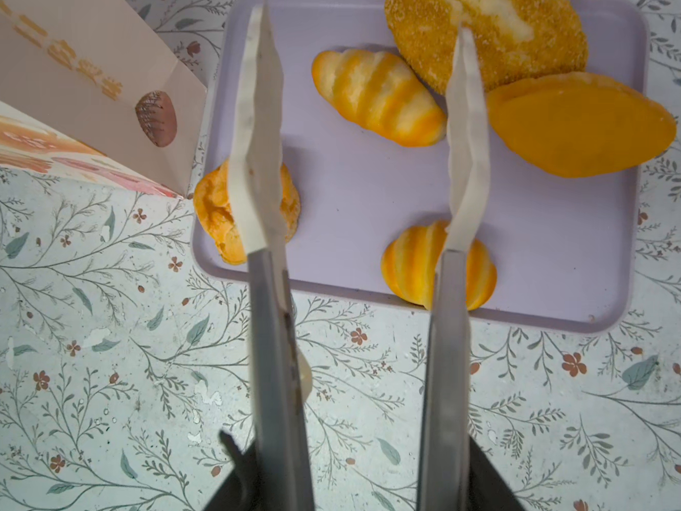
(1) How much farther into the scene does the striped loaf seen at (x=377, y=97) lie than the smooth orange loaf seen at (x=579, y=125)? In centimetres, please.
Solution: 5.0 cm
(2) What's the distance between the shell bun seen at (x=409, y=271) and the striped loaf seen at (x=377, y=97)? In centimetres, please.
Solution: 13.8 cm
(3) Camera distance of the tray seen at (x=568, y=255)? In centimetres, please.
Solution: 27.4 cm
(4) Work out how far point (x=535, y=381) is from the camera's viewpoint. In centimetres, please.
Solution: 27.3 cm
(5) Which of these is closer to the viewer: point (x=227, y=204) or the shell bun seen at (x=409, y=271)?
Solution: The shell bun seen at (x=409, y=271)
